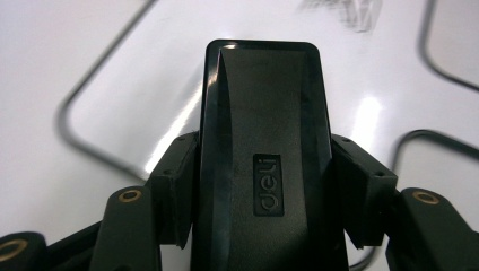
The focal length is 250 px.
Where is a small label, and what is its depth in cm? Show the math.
Location: (267, 162)
Edge pixels: (267, 154), (269, 215)
Size in the image = sqrt((269 - 267)^2 + (215 - 154)^2) = 61 px
Real size ≈ 1.9 cm
Distance from the camera = focal length * real size / size in the image = 250 * 1.9 / 61 = 7.8 cm
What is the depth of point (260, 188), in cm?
7.6
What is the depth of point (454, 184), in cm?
12.1
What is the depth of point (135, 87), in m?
0.132
